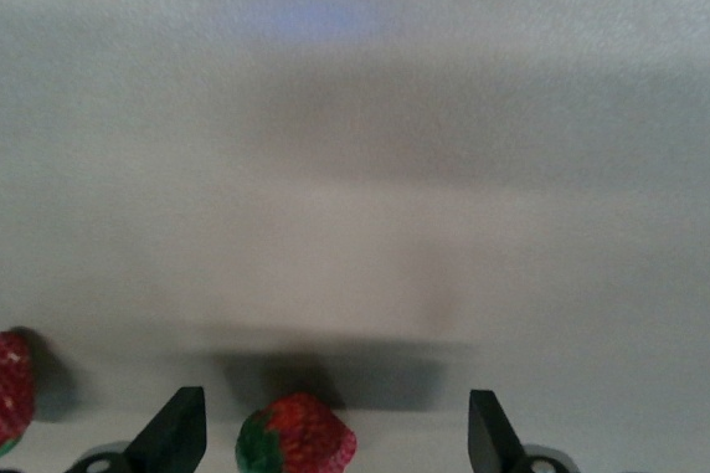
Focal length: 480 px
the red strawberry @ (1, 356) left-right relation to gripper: left
